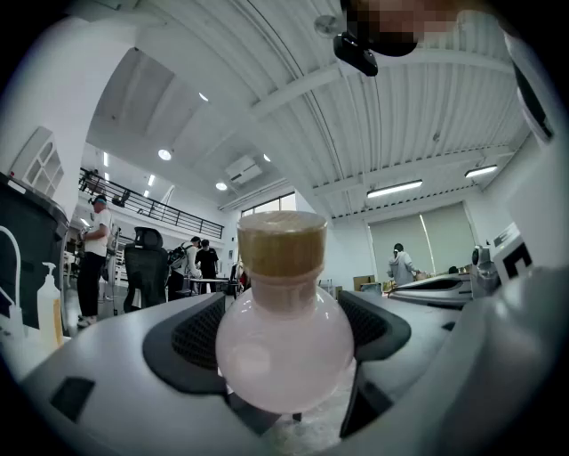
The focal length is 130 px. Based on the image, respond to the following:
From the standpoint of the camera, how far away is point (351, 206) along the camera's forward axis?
350.9 cm

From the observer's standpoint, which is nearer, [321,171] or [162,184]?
[321,171]

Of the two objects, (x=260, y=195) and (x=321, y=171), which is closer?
(x=321, y=171)

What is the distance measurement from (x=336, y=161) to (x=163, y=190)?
24.210ft

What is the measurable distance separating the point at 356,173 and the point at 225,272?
265.88 inches

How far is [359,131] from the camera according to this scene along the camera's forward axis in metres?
1.310

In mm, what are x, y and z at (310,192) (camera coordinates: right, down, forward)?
(551, -712, 2658)

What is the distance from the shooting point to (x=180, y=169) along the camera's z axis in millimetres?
5129

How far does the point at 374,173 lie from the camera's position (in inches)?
86.06

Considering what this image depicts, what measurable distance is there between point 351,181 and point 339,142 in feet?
2.993

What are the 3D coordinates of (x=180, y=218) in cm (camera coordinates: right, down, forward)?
(-480.9, -42.7, 540.6)

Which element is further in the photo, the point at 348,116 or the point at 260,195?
the point at 260,195

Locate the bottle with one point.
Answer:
(284, 347)

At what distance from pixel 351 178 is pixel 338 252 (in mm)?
2412

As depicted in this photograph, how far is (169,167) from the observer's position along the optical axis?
4.711 m

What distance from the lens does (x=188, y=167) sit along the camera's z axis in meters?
5.454

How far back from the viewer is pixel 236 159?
5.424 metres

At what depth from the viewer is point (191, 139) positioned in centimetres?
421.2
